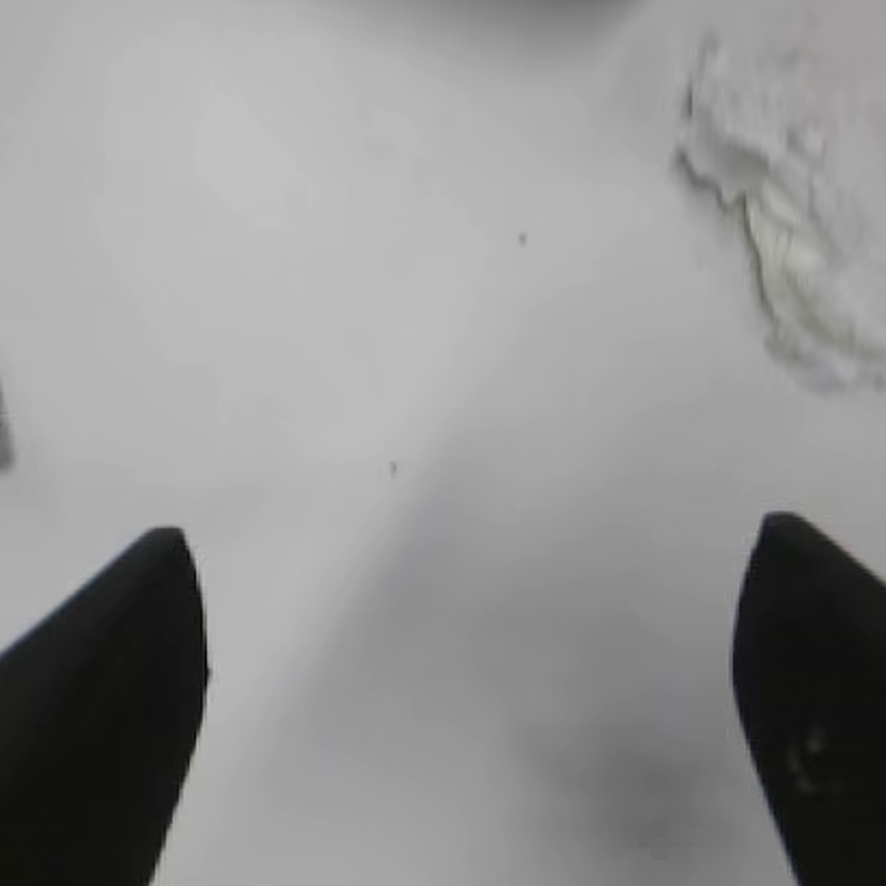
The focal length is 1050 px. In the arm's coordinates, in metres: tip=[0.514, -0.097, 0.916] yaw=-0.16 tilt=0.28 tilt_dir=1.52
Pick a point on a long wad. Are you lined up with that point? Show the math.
Long wad: at (831, 266)
Where the gripper would land: (483, 402)
Gap right in the image ~ 0.085 m
Gap up in the image ~ 0.033 m
Image right, in the arm's axes = (cos(yaw), sin(yaw)) = (cos(-0.16), sin(-0.16)) = (0.987, -0.159)
Image up, in the arm's axes = (-sin(yaw), cos(yaw)) = (0.159, 0.987)
Move = gap right * image right + gap up * image up = 0.085 * (0.987, -0.159) + 0.033 * (0.159, 0.987) = (0.089, 0.019) m
Target = tip + move = (0.514, -0.097) + (0.089, 0.019) = (0.603, -0.078) m
Distance to move = sqrt(0.089**2 + 0.019**2) = 0.091 m
Lined up (within 0.02 m)? 0.091 >= 0.02, so no
